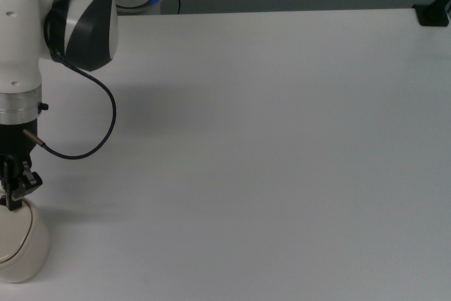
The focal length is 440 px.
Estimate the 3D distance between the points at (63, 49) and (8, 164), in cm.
18.8
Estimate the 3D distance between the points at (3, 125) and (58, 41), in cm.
13.9
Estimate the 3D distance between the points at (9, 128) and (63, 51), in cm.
12.9
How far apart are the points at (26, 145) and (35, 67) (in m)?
0.116
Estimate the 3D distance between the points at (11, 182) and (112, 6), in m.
0.300
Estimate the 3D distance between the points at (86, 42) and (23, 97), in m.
0.113
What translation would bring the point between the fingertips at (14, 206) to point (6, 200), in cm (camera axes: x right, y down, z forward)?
-0.8, -1.1, -1.5
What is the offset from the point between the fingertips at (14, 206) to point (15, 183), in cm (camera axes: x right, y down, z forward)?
1.9, -4.0, -5.0
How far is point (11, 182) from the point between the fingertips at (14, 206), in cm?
7.1
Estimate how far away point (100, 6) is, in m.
0.593
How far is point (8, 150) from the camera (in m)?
0.618
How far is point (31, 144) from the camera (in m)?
0.637
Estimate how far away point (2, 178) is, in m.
0.685
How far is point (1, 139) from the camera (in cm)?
60.6
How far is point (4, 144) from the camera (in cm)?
61.1
